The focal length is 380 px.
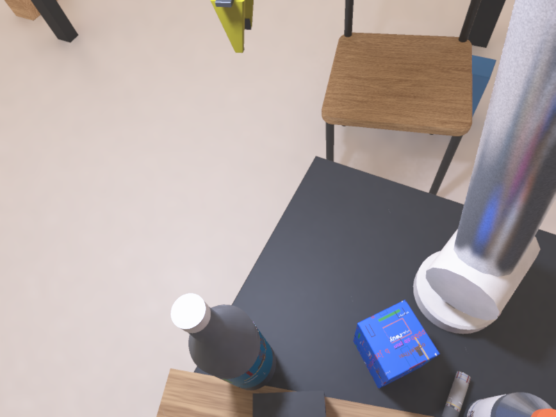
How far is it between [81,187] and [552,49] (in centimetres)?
185.2

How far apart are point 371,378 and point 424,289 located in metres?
0.15

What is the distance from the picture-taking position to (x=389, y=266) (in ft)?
2.08

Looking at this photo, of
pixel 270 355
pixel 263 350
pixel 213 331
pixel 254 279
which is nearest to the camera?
pixel 213 331

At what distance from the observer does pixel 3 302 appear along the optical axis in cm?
149.6

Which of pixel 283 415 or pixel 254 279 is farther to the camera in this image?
pixel 254 279

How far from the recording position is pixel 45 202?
67.85 inches

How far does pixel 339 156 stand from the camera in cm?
165.3

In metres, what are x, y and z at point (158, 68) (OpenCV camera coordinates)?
(-0.665, -0.777, 2.104)

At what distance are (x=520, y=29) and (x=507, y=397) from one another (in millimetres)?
383

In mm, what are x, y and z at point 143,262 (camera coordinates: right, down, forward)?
(-535, 214, 1510)

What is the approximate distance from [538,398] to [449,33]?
2.00 metres

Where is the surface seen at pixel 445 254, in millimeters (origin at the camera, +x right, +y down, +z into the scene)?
(212, 58, 481)

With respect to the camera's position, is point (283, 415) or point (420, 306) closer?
point (283, 415)

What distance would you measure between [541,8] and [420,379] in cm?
49.1

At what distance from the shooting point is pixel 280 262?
66.1cm

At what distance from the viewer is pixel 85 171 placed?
1.79 metres

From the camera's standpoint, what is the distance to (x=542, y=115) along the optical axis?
10.12 inches

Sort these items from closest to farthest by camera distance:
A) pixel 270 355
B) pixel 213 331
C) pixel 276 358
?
pixel 213 331 → pixel 270 355 → pixel 276 358

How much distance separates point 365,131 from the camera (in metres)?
1.71

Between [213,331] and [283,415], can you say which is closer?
[213,331]

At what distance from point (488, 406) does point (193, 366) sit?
104.3cm

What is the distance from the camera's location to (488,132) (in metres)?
0.31
